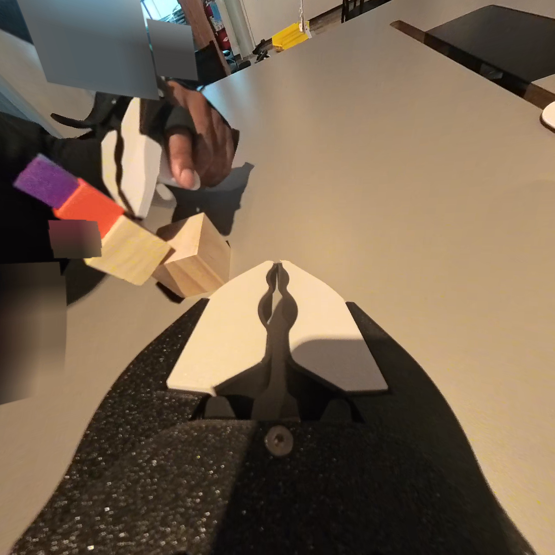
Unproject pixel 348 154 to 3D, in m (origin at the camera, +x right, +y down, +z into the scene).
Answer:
(0.084, -0.144, 0.273)

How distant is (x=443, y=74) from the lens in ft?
0.990

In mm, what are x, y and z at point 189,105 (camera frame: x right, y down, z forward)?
(-79, -154, 209)

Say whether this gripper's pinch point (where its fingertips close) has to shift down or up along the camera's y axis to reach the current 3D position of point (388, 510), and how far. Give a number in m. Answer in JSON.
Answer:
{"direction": "down", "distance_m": 0.051}

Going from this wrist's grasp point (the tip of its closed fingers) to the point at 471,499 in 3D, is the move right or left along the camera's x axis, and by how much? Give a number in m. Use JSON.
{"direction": "right", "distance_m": 0.037}

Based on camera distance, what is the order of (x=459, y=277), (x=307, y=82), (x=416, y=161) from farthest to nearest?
1. (x=307, y=82)
2. (x=416, y=161)
3. (x=459, y=277)

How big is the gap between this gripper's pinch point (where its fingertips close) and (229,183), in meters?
0.226

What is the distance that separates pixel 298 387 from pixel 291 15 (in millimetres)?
6771

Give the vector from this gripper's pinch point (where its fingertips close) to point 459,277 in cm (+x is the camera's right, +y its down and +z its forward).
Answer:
(12.5, 1.1, 1.6)

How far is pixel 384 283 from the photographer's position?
0.174 m

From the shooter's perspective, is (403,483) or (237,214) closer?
(403,483)

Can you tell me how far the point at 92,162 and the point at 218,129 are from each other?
0.246 meters

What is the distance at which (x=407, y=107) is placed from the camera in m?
0.287

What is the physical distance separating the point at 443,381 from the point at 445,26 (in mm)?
555

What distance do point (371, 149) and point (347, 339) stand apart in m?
0.265

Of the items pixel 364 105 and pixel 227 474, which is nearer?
pixel 227 474

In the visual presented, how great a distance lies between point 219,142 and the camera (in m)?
0.236

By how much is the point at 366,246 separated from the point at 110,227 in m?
0.189

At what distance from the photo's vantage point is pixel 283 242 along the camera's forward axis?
230 mm

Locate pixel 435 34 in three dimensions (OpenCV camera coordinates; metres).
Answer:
(0.252, -0.388, 0.371)

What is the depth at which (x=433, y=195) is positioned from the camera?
203mm

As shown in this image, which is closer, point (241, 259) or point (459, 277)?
point (459, 277)

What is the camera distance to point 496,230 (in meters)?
0.169

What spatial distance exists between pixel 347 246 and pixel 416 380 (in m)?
0.150

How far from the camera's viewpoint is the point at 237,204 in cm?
28.9

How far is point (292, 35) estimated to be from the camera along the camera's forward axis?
6.793ft

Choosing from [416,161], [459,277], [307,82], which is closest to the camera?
[459,277]
